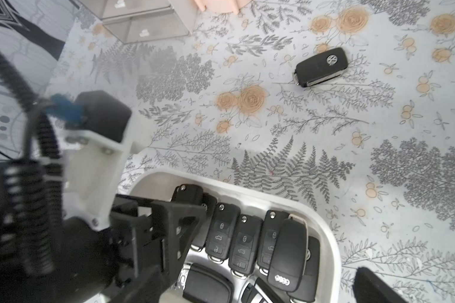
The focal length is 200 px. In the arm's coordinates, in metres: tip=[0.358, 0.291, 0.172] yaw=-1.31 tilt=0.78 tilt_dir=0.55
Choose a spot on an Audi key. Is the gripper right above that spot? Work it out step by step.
Audi key: pixel (286, 257)
Where the gripper would land: (289, 250)
Gap right in the image ≈ -0.003 m
Gap up in the image ≈ -0.007 m
Image right, in the arm's axes = (cos(yaw), sin(yaw)) = (cos(-1.31), sin(-1.31)) = (0.258, -0.966)
Image up, in the arm's axes = (-sin(yaw), cos(yaw)) = (0.966, 0.258)
Move = gap right × image right + gap up × image up = -0.003 × (0.258, -0.966) + (-0.007) × (0.966, 0.258) = (-0.008, 0.001) m
Goal = tip + move = (0.358, 0.291) + (-0.008, 0.001) = (0.350, 0.292) m
Distance to move = √((-0.008)² + 0.001²) = 0.008 m
Lined up (within 0.02 m)? 0.008 < 0.02, so yes
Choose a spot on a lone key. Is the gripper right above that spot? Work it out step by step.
Lone key: pixel (320, 66)
Where the gripper would land: (289, 250)
Gap right in the image ≈ 0.047 m
Gap up in the image ≈ 0.208 m
Image right, in the arm's axes = (cos(yaw), sin(yaw)) = (cos(-1.31), sin(-1.31)) = (0.258, -0.966)
Image up, in the arm's axes = (-sin(yaw), cos(yaw)) = (0.966, 0.258)
Move = gap right × image right + gap up × image up = 0.047 × (0.258, -0.966) + 0.208 × (0.966, 0.258) = (0.213, 0.008) m
Goal = tip + move = (0.358, 0.291) + (0.213, 0.008) = (0.571, 0.299) m
Distance to move = √(0.213² + 0.008²) = 0.213 m
Lined up (within 0.02 m)? 0.213 ≥ 0.02, so no
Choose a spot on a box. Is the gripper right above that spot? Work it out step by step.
Box: pixel (335, 264)
Where the gripper would land: (289, 250)
Gap right in the image ≈ 0.042 m
Gap up in the image ≈ -0.007 m
Image right, in the arm's axes = (cos(yaw), sin(yaw)) = (cos(-1.31), sin(-1.31)) = (0.258, -0.966)
Image up, in the arm's axes = (-sin(yaw), cos(yaw)) = (0.966, 0.258)
Move = gap right × image right + gap up × image up = 0.042 × (0.258, -0.966) + (-0.007) × (0.966, 0.258) = (0.004, -0.042) m
Goal = tip + move = (0.358, 0.291) + (0.004, -0.042) = (0.362, 0.249) m
Distance to move = √(0.004² + (-0.042)²) = 0.042 m
Lined up (within 0.02 m)? 0.042 ≥ 0.02, so no
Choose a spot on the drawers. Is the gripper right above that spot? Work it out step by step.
Drawers: pixel (148, 29)
Where the gripper would land: (289, 250)
Gap right in the image ≈ -0.232 m
Gap up in the image ≈ 0.328 m
Image right, in the arm's axes = (cos(yaw), sin(yaw)) = (cos(-1.31), sin(-1.31)) = (0.258, -0.966)
Image up, in the arm's axes = (-sin(yaw), cos(yaw)) = (0.966, 0.258)
Move = gap right × image right + gap up × image up = -0.232 × (0.258, -0.966) + 0.328 × (0.966, 0.258) = (0.257, 0.309) m
Goal = tip + move = (0.358, 0.291) + (0.257, 0.309) = (0.615, 0.600) m
Distance to move = √(0.257² + 0.309²) = 0.402 m
Lined up (within 0.02 m)? 0.402 ≥ 0.02, so no
